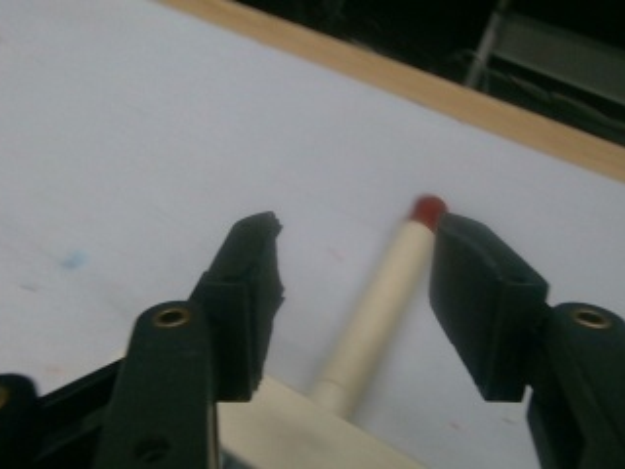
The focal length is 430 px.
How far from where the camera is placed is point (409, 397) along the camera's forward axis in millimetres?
188

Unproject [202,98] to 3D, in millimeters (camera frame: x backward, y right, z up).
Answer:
(-332, -86, 106)

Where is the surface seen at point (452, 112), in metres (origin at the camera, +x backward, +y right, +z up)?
(-0.380, 0.126, 0.110)

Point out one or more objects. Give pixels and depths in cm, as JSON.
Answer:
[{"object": "red-tipped brush handle", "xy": [387, 294], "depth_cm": 22.4}]

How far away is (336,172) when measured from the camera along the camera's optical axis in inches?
11.29

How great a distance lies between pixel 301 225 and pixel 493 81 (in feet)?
5.15

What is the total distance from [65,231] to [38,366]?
0.08 meters

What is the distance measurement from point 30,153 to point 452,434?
0.29 metres

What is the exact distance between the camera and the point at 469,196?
11.14 inches

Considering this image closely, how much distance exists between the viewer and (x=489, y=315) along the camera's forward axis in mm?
76

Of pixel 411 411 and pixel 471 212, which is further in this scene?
pixel 471 212

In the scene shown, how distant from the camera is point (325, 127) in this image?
1.050 ft

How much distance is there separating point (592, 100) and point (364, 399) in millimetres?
1646

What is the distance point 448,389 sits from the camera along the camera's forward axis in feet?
0.63

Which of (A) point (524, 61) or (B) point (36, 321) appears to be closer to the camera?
(B) point (36, 321)

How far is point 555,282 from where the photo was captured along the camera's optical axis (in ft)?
0.79

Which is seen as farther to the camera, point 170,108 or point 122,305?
point 170,108

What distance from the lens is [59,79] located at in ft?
1.09
